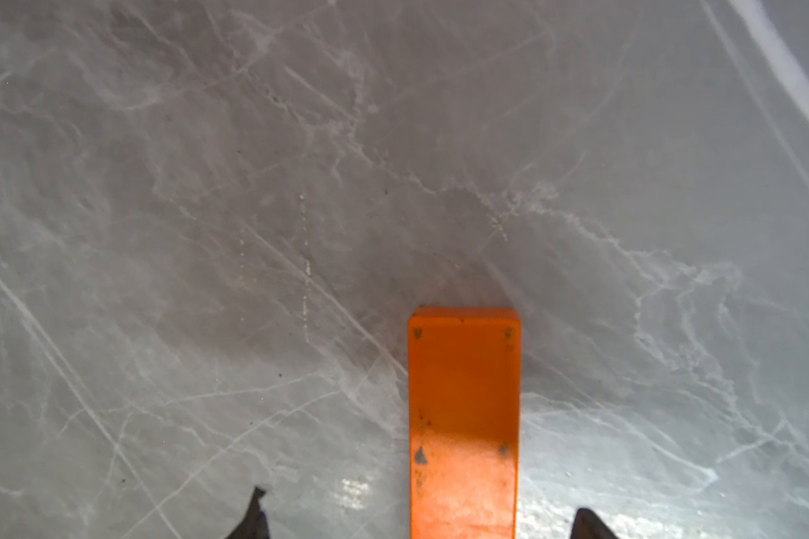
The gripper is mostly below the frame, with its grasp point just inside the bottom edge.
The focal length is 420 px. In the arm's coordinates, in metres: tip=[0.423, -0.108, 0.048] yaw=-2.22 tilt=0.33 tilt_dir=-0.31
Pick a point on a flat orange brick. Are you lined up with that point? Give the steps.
Flat orange brick: at (463, 473)
Spot straight below the gripper: (430, 489)
Offset right in the picture ≈ 0.009 m
Offset up in the picture ≈ 0.004 m
Picture right, in the arm's axes = (cos(yaw), sin(yaw)) = (cos(-2.22), sin(-2.22)) = (-0.605, -0.797)
Picture up, in the arm's axes = (-sin(yaw), cos(yaw)) = (0.797, -0.605)
Move = offset right × picture right + offset up × picture up = 0.009 × (-0.605, -0.797) + 0.004 × (0.797, -0.605) = (-0.002, -0.010) m
Goal = tip + move = (0.423, -0.108) + (-0.002, -0.010) = (0.421, -0.118) m
Distance to move = √((-0.002)² + (-0.010)²) = 0.010 m
Lined up (within 0.02 m)? 0.010 < 0.02, so yes
